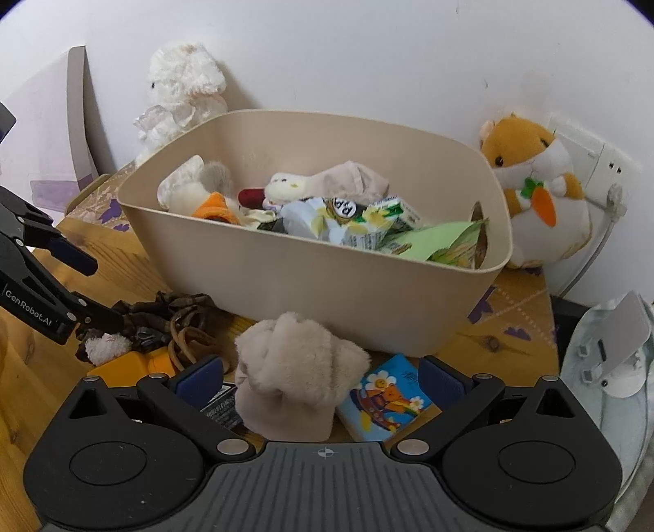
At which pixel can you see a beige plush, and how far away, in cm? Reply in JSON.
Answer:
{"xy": [294, 368], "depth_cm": 13.8}

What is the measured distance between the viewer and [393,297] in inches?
6.63

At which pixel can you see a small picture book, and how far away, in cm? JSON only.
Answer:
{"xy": [384, 397], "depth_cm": 19.6}

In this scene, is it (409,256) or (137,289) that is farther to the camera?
(137,289)

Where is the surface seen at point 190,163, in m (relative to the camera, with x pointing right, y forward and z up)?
(-0.141, 0.280, 0.132)

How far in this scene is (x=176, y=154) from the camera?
0.848 feet

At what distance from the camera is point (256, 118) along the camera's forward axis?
299 millimetres

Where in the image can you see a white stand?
(613,348)

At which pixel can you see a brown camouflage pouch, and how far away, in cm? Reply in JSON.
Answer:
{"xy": [164, 315], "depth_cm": 21.6}

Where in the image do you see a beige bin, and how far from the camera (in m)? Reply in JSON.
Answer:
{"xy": [327, 287], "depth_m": 0.176}

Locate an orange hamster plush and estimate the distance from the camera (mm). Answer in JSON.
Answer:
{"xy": [536, 184], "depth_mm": 235}

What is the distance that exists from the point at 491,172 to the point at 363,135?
0.452 ft

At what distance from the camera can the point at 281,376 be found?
0.14 m

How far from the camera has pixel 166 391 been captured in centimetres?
7.7

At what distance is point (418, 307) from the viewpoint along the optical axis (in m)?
0.17

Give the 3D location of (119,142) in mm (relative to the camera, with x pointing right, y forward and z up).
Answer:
(-430, 481, 306)

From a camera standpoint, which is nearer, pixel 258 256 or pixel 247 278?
pixel 258 256

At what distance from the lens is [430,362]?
115 mm

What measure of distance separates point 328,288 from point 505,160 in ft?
0.75

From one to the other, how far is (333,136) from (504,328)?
262mm

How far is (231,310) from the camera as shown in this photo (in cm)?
24.8

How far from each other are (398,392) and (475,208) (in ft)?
0.57
